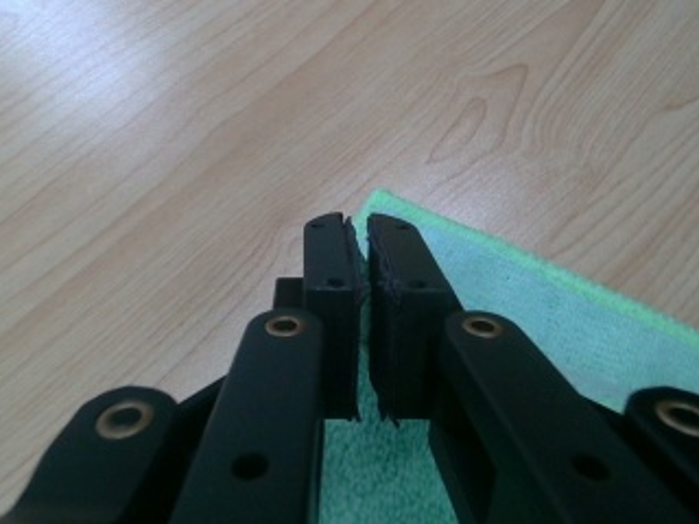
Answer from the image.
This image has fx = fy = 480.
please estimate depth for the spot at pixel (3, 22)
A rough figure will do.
19 cm
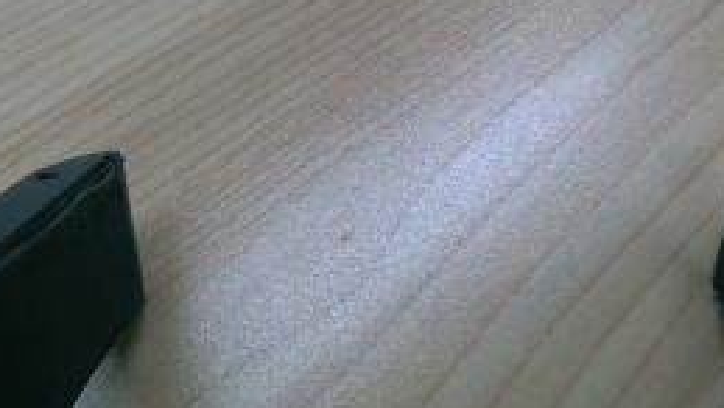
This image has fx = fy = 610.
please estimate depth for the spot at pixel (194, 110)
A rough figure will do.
11 cm
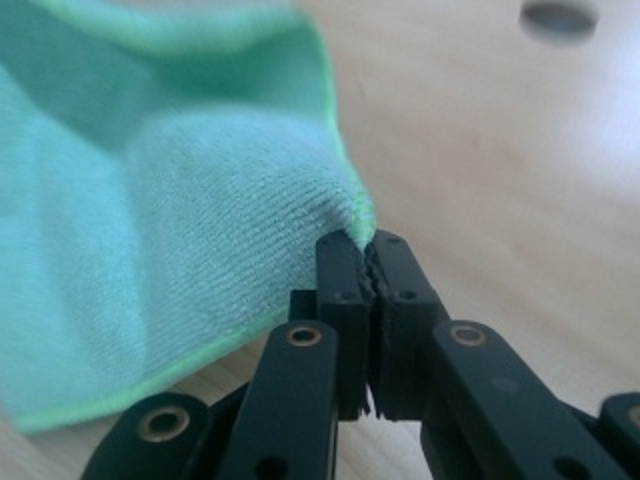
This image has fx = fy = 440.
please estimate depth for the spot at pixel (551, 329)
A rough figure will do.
19 cm
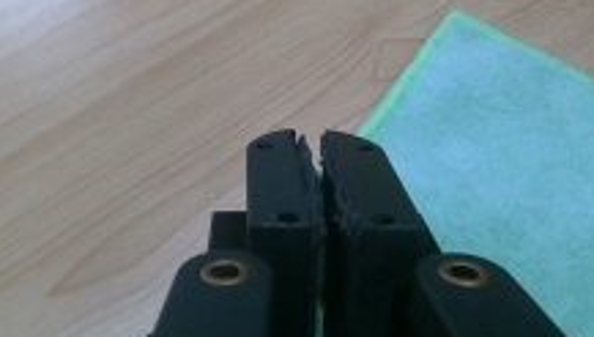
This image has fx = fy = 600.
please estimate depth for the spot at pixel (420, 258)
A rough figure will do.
9 cm
